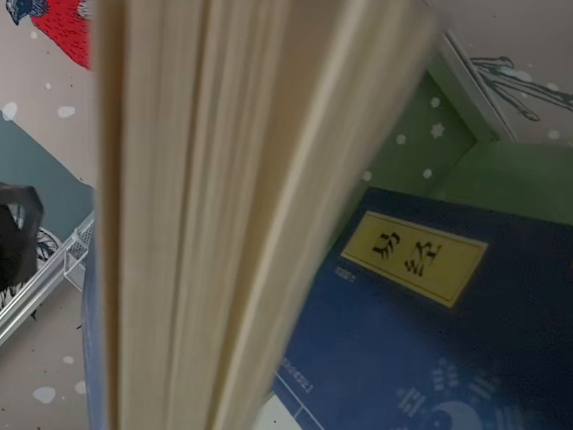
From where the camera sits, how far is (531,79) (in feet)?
2.35

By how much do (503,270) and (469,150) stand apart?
154 mm

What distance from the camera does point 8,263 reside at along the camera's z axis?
27.4 cm

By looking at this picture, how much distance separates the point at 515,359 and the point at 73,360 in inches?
25.84

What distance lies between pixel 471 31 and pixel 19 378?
781mm

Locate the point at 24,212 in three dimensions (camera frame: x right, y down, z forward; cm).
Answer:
(-15.3, -0.2, 25.6)

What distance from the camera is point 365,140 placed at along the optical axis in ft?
0.22

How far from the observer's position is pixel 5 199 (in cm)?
25.2

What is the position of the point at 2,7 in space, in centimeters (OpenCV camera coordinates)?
(-36.2, -25.3, 56.3)

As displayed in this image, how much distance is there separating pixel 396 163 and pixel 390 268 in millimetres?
92

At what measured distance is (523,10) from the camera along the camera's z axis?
0.64 metres

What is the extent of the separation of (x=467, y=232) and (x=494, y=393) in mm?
73

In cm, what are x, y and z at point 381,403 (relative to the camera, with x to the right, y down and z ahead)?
(4.0, 8.0, 23.5)

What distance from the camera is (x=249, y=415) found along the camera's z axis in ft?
0.21

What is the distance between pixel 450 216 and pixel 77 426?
2.270 feet

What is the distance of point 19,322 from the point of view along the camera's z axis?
2.055 ft

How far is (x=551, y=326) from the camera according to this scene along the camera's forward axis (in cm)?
20.1

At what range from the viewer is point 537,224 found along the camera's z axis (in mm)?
225
